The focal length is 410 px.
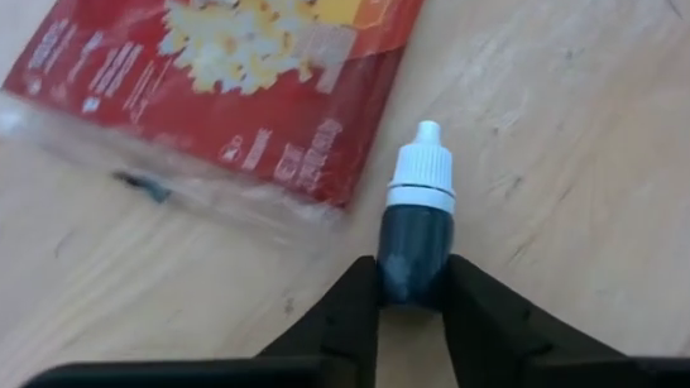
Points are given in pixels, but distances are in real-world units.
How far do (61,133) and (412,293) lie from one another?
0.101 metres

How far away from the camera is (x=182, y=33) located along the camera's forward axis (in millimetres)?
109

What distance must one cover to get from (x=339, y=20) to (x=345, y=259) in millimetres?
61

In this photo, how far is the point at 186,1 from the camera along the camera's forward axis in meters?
0.112

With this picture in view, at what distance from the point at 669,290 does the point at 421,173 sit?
7.1 cm

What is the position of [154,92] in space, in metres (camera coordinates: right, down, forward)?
(-0.047, -0.025, 0.105)

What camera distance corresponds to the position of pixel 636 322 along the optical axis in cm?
9.7

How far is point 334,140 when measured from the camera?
97 mm

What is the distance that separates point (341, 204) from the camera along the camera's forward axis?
3.89 inches

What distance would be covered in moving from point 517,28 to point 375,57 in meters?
0.050

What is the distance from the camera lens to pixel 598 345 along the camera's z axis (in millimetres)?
58

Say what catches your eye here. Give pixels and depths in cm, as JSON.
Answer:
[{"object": "small dark bottle", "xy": [416, 224], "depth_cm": 9.4}]

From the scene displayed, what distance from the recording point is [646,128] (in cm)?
11.0

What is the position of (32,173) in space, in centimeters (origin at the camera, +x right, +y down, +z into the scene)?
(-8.5, -0.5, 11.6)

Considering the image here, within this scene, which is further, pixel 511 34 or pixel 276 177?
pixel 511 34

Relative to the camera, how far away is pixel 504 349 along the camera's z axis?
62mm
